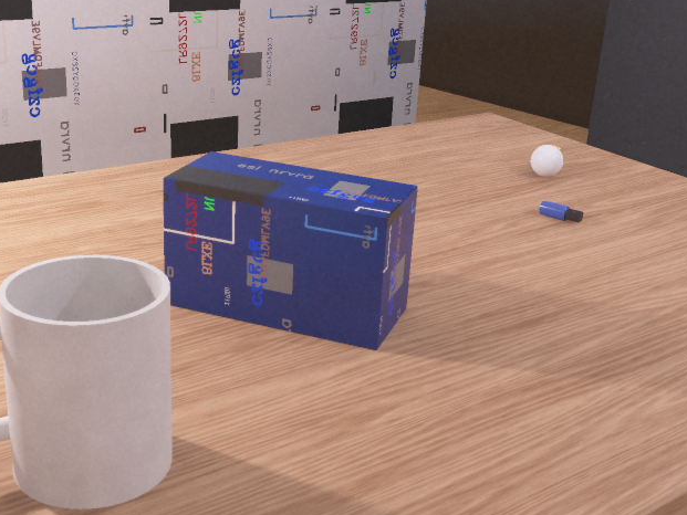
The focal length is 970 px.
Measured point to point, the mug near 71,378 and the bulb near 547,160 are 574 mm apart.
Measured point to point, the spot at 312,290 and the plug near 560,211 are 292 mm apart.
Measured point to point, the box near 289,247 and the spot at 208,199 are 54 mm apart.
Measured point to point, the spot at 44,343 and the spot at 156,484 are 89 mm apart.
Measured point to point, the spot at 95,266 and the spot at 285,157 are 463 mm apart.
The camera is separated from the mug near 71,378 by 382 mm.
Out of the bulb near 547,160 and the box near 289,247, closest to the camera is the box.
